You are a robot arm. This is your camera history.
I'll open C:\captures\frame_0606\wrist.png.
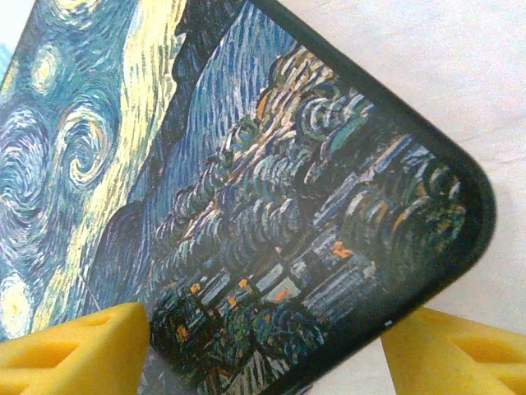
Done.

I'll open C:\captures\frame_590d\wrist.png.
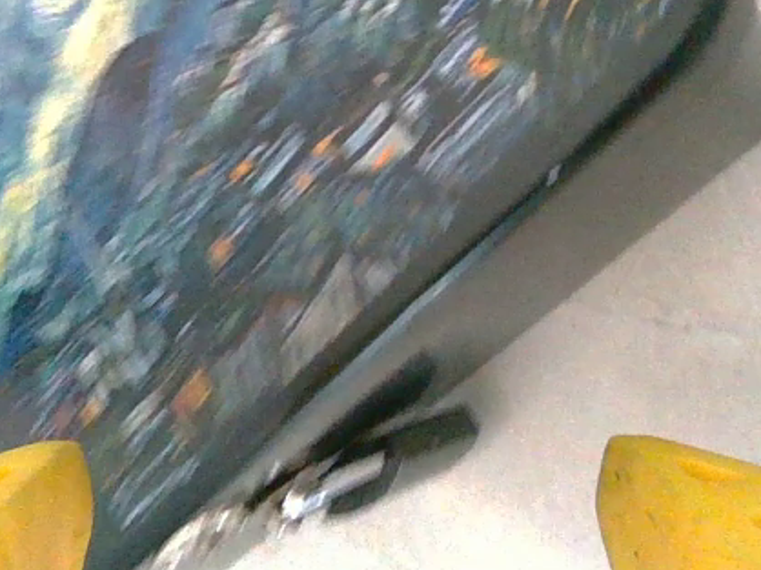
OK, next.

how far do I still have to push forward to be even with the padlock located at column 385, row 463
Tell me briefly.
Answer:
Approximately 4.4cm.
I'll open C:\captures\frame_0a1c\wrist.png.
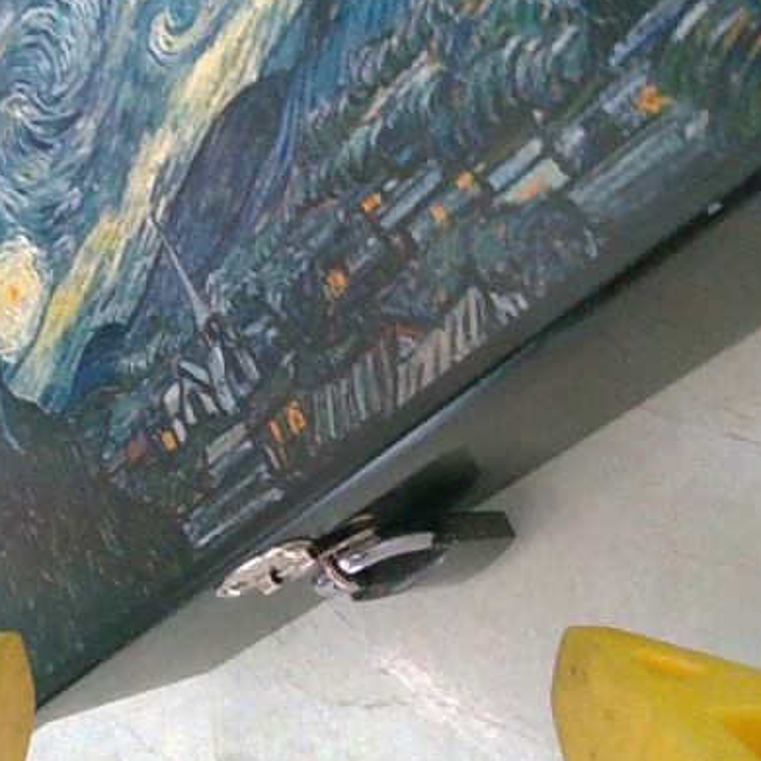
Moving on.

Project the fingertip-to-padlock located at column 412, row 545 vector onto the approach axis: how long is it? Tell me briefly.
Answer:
5.9cm ahead.
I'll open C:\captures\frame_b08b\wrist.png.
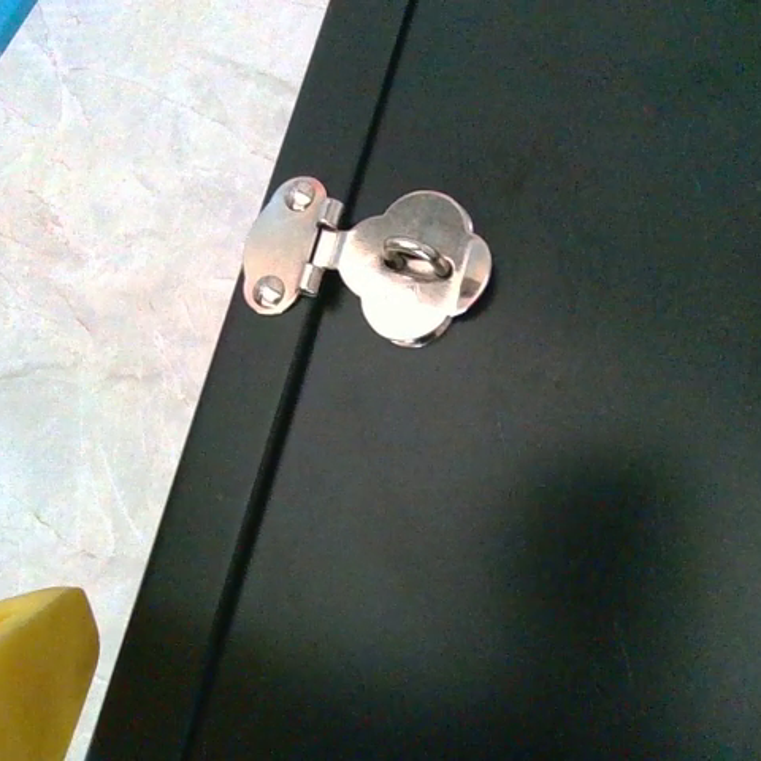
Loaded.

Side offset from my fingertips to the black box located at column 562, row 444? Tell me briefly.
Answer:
2.0cm right or so.
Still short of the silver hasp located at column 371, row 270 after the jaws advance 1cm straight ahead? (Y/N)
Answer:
Y
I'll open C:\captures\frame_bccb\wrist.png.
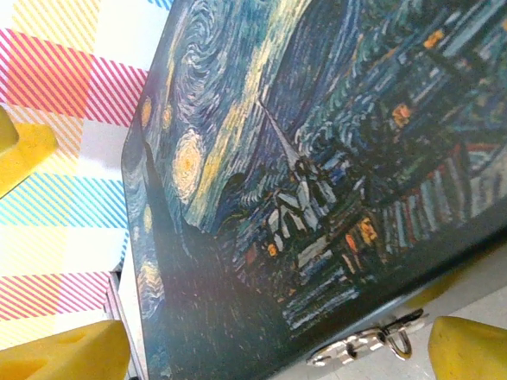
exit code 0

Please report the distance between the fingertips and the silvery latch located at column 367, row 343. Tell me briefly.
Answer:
The gap is 2.4cm.
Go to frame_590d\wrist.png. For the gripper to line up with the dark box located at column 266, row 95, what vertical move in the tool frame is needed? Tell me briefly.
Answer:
Estimate: 4.1cm up.
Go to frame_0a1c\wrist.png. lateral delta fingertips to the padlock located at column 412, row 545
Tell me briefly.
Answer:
Around 2.6cm right.
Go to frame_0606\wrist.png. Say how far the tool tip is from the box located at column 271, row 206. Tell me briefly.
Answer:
About 3.6cm straight-line.
